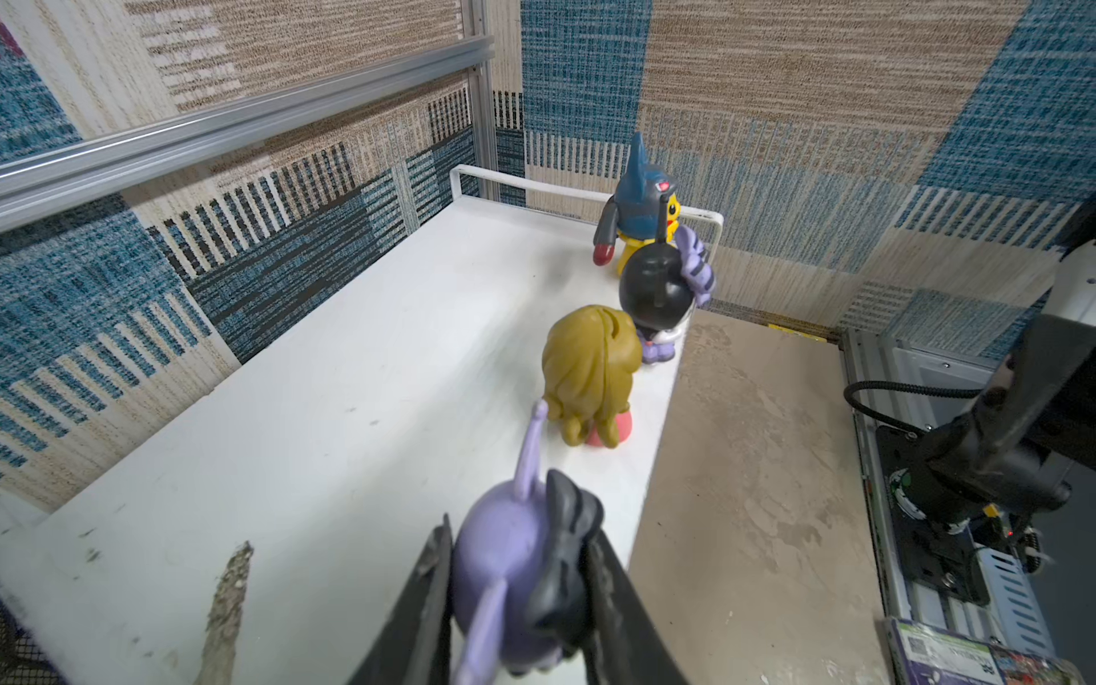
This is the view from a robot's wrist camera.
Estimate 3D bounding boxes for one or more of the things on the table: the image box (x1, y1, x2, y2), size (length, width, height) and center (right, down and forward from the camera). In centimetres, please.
olive yellow haired figurine: [542, 305, 642, 448], [3.2, 2.7, 5.2], [1.4, 1.8, 14.6] cm

